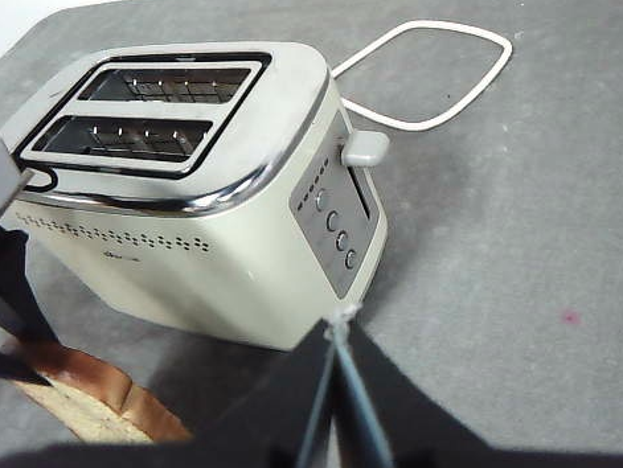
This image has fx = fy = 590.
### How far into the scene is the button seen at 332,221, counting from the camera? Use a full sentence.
The z-distance from the camera to the button seen at 332,221 is 38.7 cm.

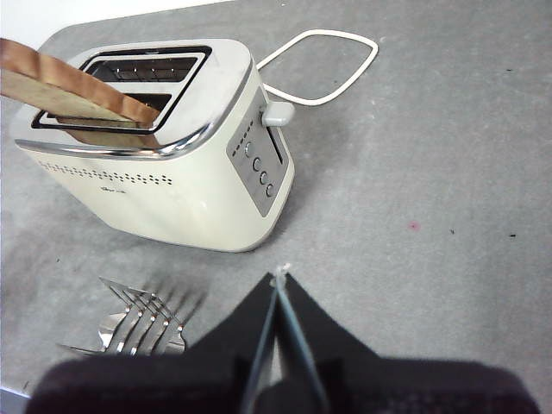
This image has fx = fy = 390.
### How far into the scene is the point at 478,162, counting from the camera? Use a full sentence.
The z-distance from the camera to the point at 478,162 is 42.8 cm.

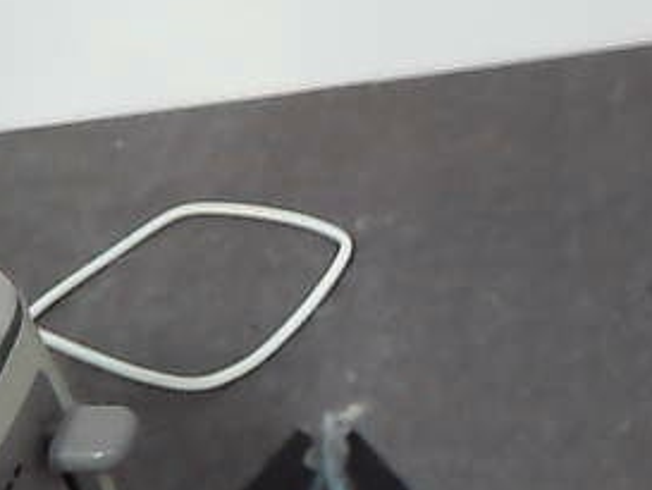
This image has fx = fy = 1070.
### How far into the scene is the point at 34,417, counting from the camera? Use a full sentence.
The z-distance from the camera to the point at 34,417 is 37.5 cm.

